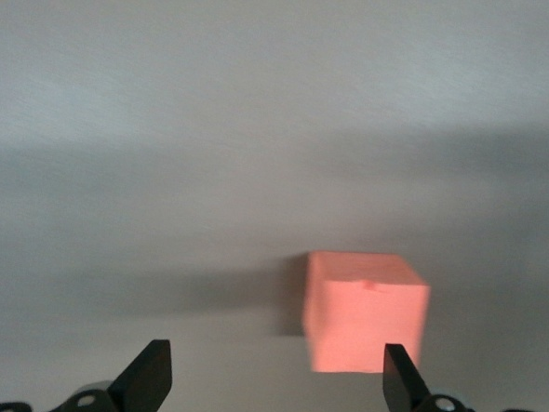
Would the gripper have to move left or right to meet the orange block?
Right.
Would the gripper still be short of the orange block after advancing 2cm in the direction it points? Return a boolean.
True
How much up or down, in gripper terms, separates the jaws' aim from the orange block?
Up by 1.8cm.
